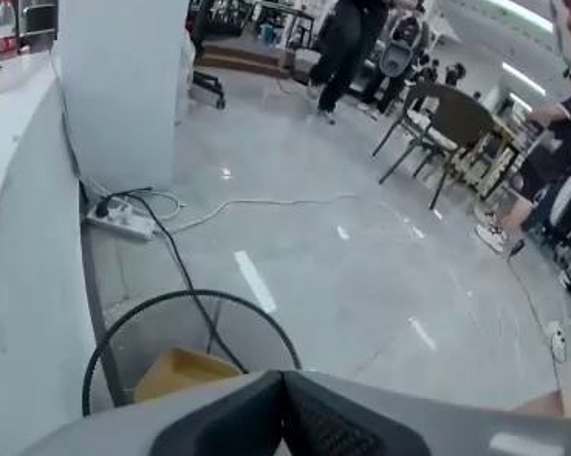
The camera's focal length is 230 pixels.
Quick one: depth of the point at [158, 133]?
62.0 centimeters.
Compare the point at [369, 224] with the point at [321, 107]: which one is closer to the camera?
The point at [369, 224].
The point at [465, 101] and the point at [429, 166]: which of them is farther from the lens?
The point at [429, 166].
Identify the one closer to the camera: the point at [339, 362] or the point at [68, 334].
The point at [68, 334].
